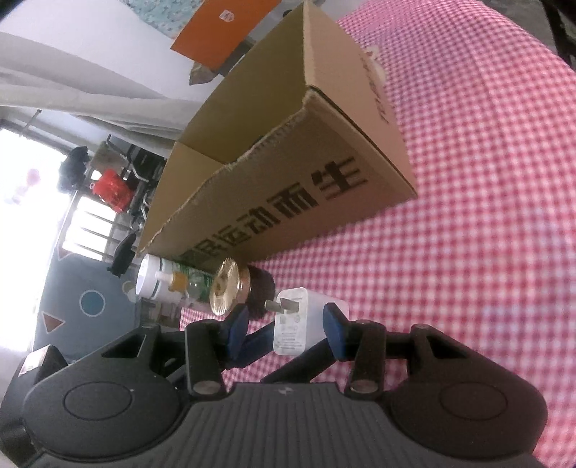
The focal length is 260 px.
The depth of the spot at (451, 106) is 16.1 cm.
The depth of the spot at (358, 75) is 17.0 cm.
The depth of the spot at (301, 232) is 22.7 cm.
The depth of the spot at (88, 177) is 183.7 cm.
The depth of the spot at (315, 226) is 21.7 cm.
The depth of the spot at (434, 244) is 15.1 cm.
